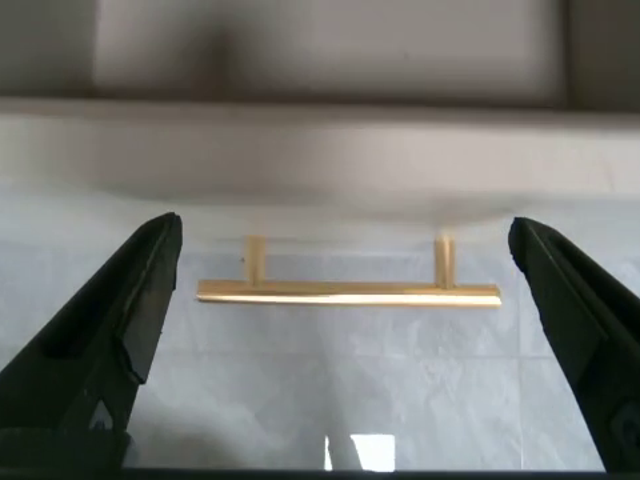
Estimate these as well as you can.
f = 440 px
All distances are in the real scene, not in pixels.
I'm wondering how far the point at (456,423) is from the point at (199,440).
Approximately 0.384 meters.
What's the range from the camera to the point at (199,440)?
Maybe 0.642 meters.
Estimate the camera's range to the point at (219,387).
I'd estimate 0.653 meters.
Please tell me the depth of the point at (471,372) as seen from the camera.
It's roughly 0.654 meters from the lens.
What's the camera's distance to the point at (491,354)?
It's about 0.659 meters away.
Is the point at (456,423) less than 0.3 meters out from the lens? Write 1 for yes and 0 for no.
0
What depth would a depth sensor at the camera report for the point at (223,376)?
Approximately 0.654 meters.
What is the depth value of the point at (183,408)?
It's about 0.650 meters away.
